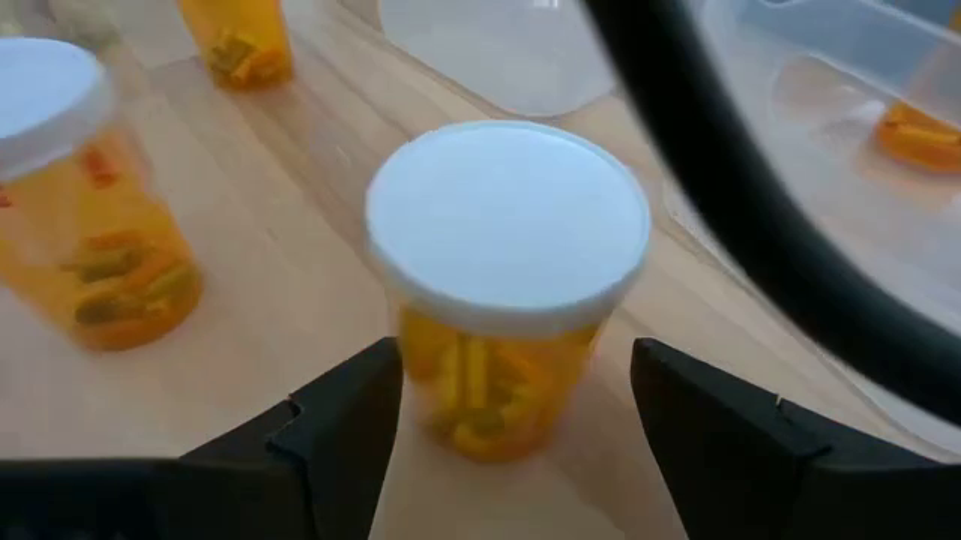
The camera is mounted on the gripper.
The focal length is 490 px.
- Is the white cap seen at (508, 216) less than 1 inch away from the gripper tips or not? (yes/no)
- no
